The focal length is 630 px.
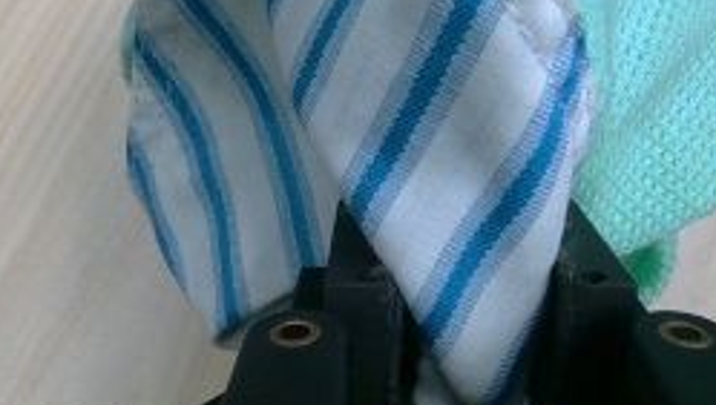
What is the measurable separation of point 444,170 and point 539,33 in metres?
0.020

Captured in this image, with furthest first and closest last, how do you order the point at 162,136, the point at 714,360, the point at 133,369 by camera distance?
the point at 133,369 → the point at 162,136 → the point at 714,360

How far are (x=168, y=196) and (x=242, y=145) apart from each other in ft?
0.060

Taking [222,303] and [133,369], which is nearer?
[222,303]

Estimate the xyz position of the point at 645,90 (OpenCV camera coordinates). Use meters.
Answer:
(0.045, -0.018, 0.094)

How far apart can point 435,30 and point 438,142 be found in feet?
0.044

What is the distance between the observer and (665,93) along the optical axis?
0.312ft

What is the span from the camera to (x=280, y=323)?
0.073 metres

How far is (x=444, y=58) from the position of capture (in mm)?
73

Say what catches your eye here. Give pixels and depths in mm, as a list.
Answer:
- striped cloth [392,96]: 77 mm

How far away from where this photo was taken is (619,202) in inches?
3.81

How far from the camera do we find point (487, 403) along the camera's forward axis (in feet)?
0.274

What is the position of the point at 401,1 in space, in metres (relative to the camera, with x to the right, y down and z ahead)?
(0.005, -0.024, 0.074)

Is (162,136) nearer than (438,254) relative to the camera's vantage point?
No

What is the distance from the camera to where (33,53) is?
22.4 centimetres

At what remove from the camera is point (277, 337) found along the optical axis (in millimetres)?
71

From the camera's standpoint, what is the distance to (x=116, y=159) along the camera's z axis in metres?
0.216

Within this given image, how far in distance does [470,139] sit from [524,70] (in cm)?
1.0
